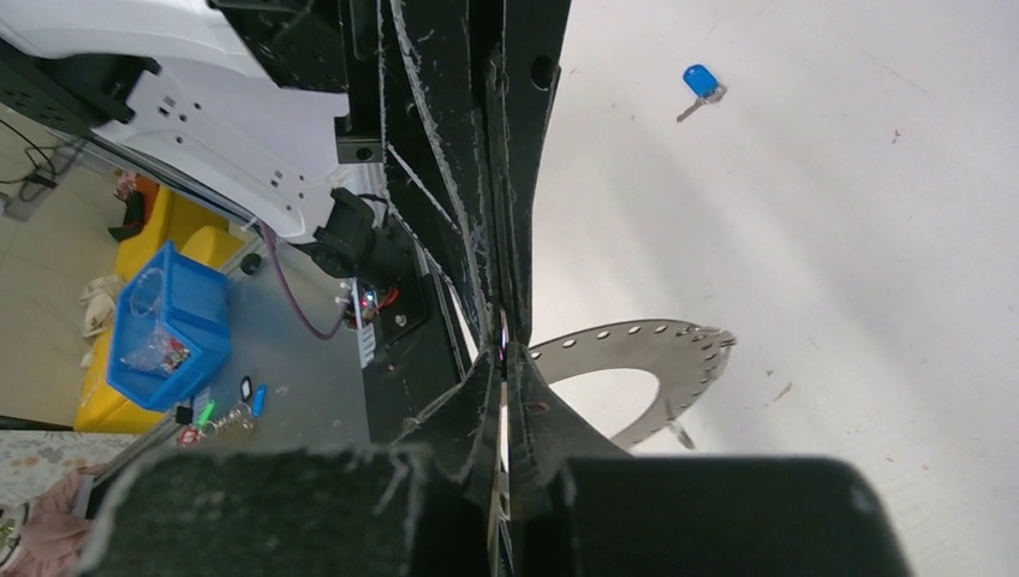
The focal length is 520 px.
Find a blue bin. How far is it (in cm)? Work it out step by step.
Location: (171, 299)
Edge pixels: (129, 398), (210, 268)
Apparent size = sqrt((210 - 129)^2 + (398 - 268)^2) = 153 px
Real size: about 24.4 cm
Depth = focal length * real size / apparent size = 520 * 24.4 / 153 = 82.9 cm
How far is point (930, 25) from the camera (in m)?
0.409
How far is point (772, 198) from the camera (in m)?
0.427
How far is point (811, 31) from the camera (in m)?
0.468
